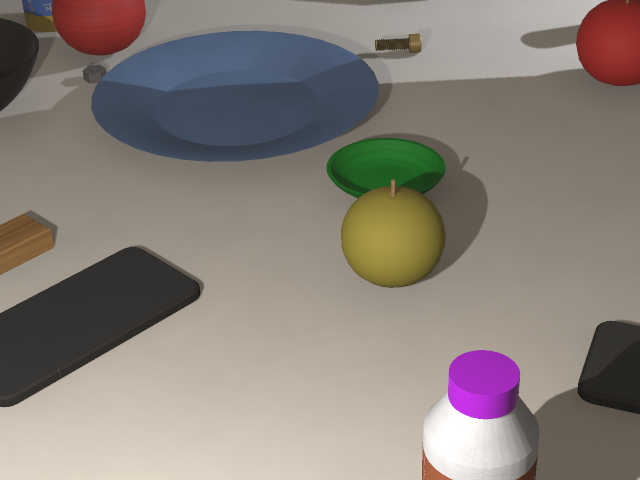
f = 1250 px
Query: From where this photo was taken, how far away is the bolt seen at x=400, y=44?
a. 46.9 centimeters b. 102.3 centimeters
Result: b
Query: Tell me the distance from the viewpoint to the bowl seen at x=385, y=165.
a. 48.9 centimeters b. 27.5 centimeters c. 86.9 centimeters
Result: c
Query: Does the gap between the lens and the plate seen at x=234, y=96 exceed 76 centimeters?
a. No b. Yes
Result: b
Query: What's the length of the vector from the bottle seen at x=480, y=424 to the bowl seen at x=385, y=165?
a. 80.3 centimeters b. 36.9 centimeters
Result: b
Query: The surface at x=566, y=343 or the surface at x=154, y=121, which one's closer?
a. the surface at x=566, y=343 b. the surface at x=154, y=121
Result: a
